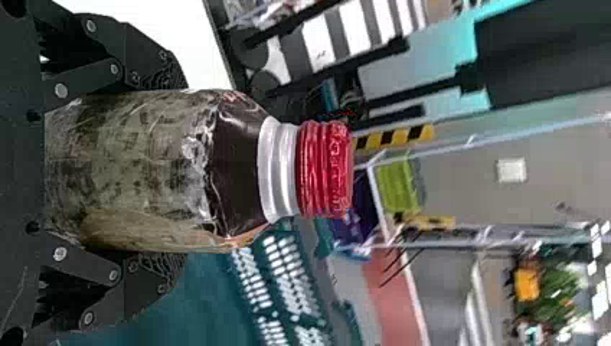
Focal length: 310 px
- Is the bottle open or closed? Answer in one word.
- Closed
- Which of point column 22, row 198 and point column 238, row 124 is at the front, depth-wise?
- point column 22, row 198
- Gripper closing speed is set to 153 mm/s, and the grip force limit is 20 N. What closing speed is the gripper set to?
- 153 mm/s
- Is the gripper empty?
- No, it isn't.
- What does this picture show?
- A black robotic gripper holds a dark bottle with a red cap and a worn, crinkled label, with a blurry indoor workspace tilted sideways behind it.
